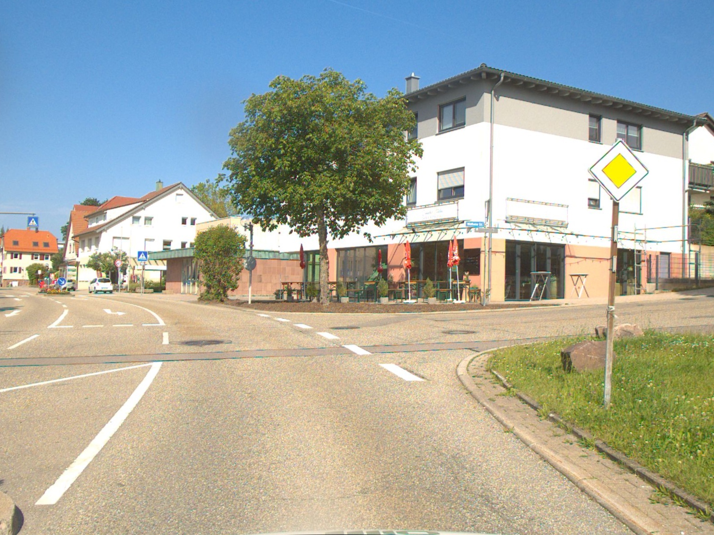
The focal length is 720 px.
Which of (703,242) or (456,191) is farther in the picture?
(703,242)

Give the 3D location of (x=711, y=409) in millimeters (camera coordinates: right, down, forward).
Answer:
(3176, 1208, 6519)

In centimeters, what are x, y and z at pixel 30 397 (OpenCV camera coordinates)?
(-399, 152, 875)

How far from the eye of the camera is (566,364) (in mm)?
9398

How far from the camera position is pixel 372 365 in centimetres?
1165

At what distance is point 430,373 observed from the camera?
1080 cm

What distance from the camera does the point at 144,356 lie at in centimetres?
1323

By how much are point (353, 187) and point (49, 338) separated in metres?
11.2

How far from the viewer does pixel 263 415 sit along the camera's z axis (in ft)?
25.1

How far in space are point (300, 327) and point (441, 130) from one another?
15413 millimetres

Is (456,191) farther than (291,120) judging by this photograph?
Yes

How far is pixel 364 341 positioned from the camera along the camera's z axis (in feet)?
50.7

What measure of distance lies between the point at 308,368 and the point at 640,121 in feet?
93.4

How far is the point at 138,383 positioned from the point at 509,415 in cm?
519

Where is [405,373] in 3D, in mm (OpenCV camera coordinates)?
(727, 1508, 10770)

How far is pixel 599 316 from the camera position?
2022 cm

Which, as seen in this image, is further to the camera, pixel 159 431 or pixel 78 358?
pixel 78 358

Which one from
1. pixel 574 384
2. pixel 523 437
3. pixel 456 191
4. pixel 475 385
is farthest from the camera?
pixel 456 191

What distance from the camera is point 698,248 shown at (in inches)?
1448

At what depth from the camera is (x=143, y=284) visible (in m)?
75.3

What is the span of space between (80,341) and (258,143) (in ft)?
34.4

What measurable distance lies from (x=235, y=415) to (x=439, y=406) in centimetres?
225

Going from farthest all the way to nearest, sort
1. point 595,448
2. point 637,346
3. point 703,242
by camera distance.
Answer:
1. point 703,242
2. point 637,346
3. point 595,448
